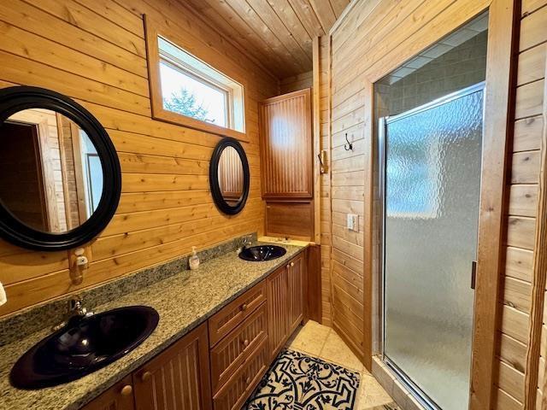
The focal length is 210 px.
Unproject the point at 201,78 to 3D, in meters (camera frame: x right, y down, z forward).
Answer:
(-0.64, -1.12, 1.90)

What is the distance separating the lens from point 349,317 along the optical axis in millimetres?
1876

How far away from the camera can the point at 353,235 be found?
177 cm

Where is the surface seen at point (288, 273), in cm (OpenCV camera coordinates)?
(13, 60, 188)

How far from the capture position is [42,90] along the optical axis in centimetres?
96

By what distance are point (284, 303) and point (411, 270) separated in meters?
1.01

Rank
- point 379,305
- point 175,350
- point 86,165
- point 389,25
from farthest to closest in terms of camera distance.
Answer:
point 379,305 → point 389,25 → point 86,165 → point 175,350

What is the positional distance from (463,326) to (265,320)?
3.80 feet

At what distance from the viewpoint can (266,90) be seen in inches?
100

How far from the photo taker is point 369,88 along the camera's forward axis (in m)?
1.50

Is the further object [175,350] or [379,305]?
[379,305]

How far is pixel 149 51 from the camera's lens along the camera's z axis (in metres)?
1.35

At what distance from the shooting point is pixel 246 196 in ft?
7.43

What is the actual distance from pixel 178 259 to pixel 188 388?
0.78 m

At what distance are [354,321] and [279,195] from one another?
1.38 meters

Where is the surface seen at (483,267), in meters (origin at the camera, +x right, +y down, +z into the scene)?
(0.86, 0.26, 0.87)

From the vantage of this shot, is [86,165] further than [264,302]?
No

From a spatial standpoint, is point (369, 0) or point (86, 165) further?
point (369, 0)

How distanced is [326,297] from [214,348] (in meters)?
1.39

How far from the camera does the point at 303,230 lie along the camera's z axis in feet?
7.62

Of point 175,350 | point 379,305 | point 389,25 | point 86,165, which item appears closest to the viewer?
point 175,350

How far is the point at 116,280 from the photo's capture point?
1.20 meters

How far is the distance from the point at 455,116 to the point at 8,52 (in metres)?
2.01
